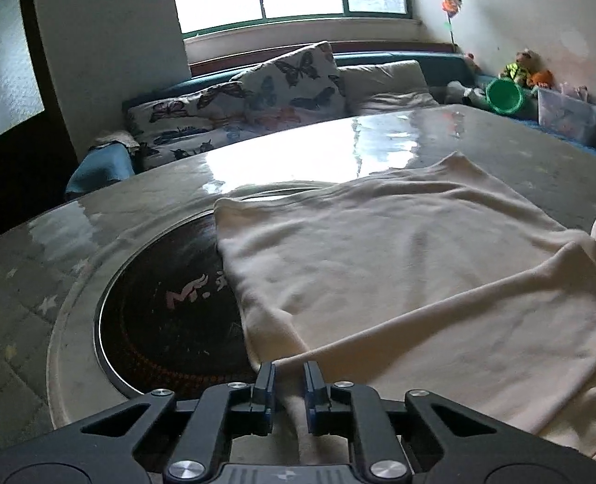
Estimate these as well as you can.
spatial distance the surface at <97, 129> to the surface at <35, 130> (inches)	20.2
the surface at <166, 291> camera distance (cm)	25.4
